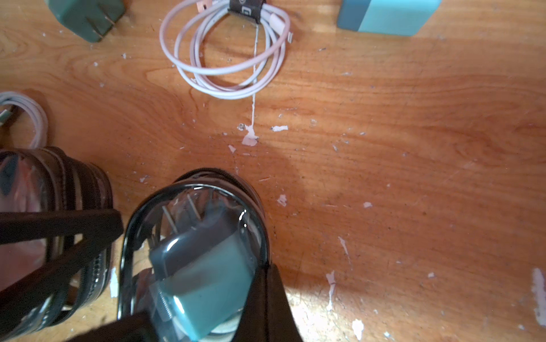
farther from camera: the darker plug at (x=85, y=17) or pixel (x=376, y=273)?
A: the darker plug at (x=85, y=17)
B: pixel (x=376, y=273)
A

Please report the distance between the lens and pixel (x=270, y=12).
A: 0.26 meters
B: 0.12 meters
B

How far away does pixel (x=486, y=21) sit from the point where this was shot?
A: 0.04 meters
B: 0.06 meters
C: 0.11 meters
C

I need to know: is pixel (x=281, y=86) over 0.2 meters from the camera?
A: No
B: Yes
A

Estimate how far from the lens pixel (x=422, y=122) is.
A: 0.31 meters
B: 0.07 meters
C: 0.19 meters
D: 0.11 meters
D

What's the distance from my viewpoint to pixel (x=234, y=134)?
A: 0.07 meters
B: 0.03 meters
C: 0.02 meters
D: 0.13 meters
D

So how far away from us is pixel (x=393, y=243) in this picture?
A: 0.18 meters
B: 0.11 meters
B

